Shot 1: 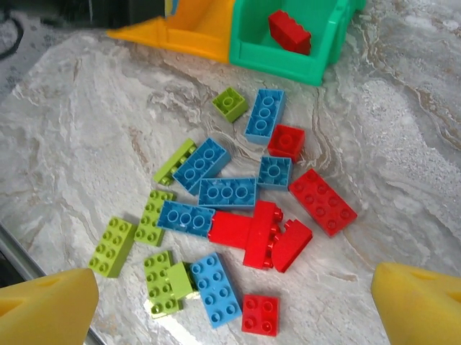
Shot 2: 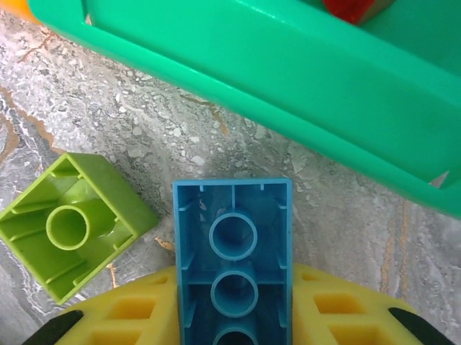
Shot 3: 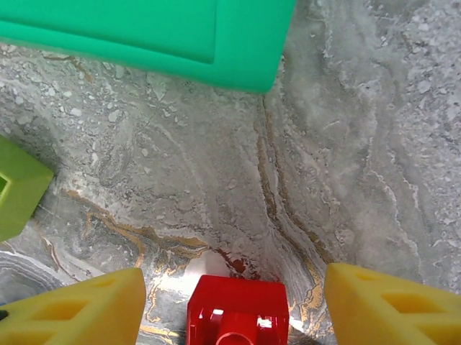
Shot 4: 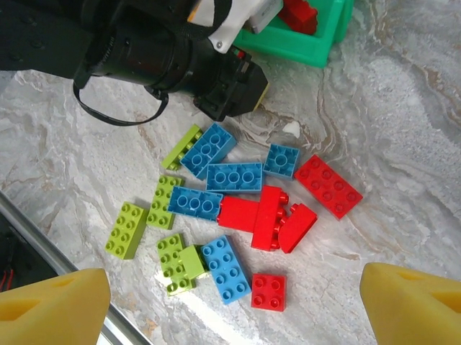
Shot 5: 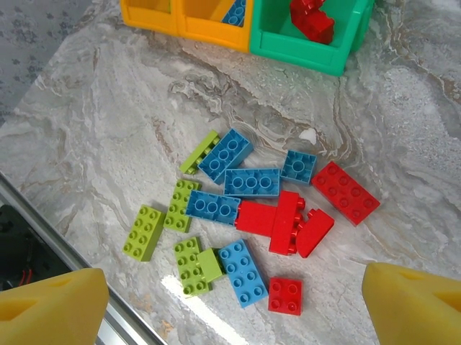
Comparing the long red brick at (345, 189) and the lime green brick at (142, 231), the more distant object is the lime green brick.
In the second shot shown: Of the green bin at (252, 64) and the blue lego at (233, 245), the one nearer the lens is the green bin.
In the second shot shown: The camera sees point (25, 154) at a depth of 10.4 centimetres.
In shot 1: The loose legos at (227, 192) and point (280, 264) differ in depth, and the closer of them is point (280, 264).
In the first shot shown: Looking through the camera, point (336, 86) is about 33.6 centimetres away.
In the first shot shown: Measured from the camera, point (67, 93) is 47.8 centimetres away.
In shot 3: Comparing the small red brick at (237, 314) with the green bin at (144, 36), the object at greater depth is the small red brick.
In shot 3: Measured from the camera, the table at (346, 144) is 9.9 centimetres away.
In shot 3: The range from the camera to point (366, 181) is 10.0 centimetres.
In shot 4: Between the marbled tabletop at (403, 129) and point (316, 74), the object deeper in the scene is point (316, 74).
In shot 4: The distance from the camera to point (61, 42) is 15.4 centimetres.
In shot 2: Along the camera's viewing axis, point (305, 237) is 9.8 centimetres out.
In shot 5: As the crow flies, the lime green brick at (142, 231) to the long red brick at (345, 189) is 24.0 centimetres.
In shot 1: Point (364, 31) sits 35.3 centimetres from the camera.
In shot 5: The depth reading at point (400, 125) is 30.4 centimetres.
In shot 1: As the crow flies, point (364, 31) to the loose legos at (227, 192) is 26.9 centimetres.
